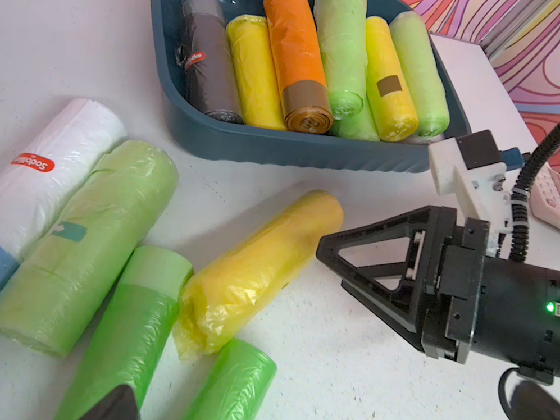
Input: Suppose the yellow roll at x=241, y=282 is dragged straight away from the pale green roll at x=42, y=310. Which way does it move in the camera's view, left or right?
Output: right
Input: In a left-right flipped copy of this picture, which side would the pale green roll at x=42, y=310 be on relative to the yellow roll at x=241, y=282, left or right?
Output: right
